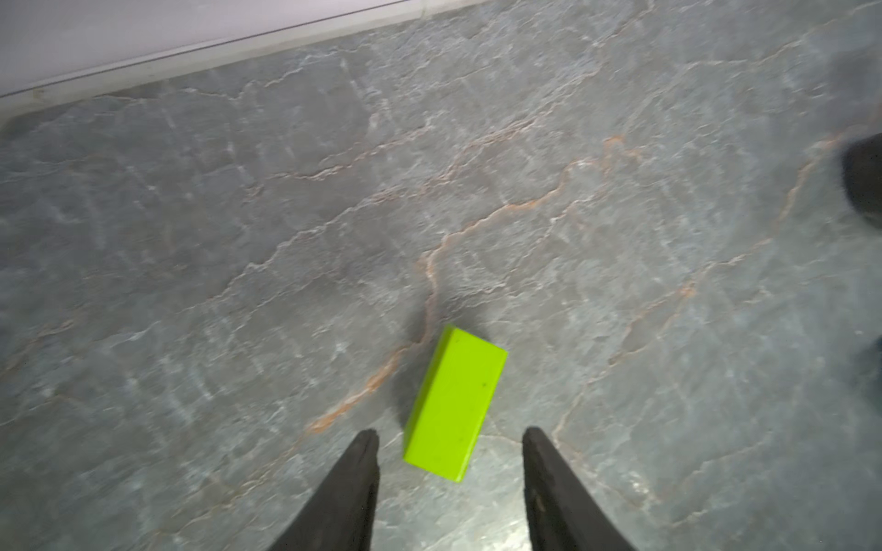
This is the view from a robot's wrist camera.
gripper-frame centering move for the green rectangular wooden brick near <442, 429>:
left 1 millimeter / down 37 millimeters
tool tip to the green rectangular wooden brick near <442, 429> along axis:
34 millimeters
